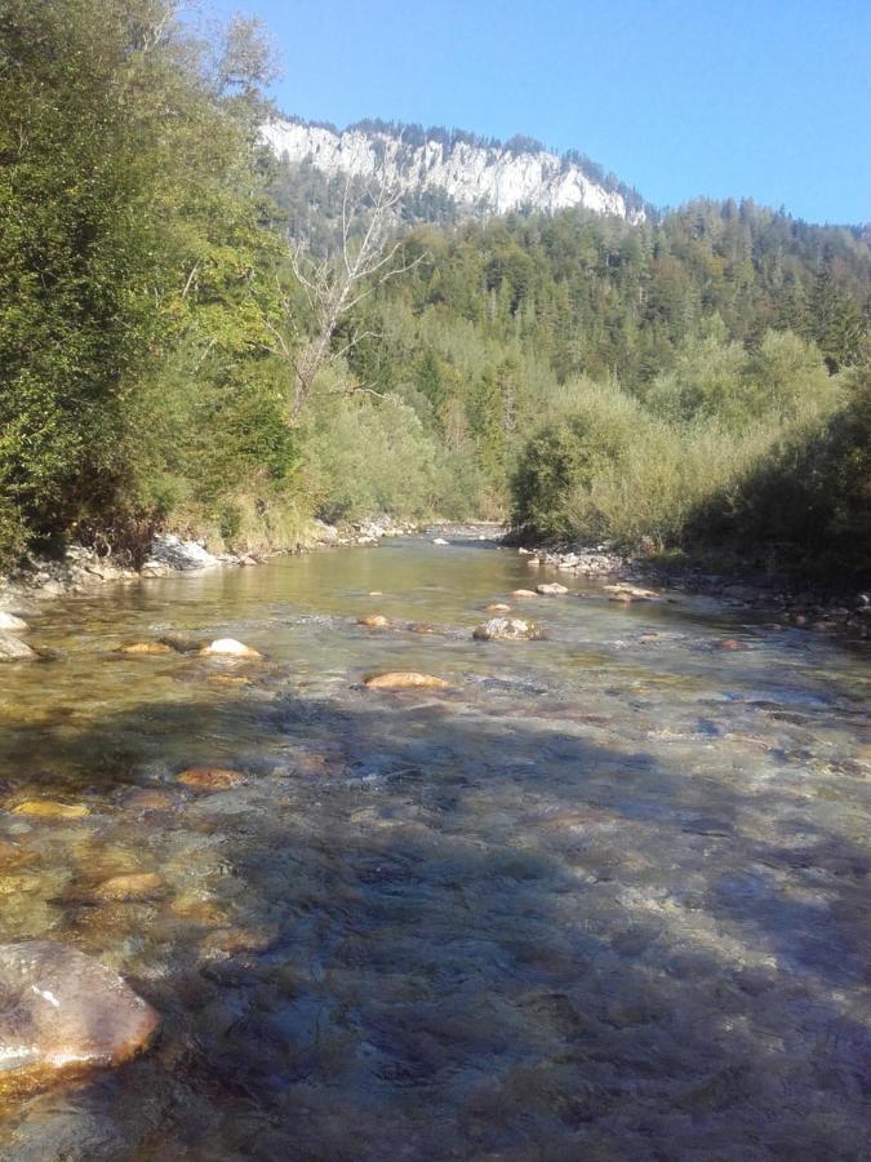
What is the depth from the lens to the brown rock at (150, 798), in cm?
551.6
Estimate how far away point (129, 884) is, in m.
4.28
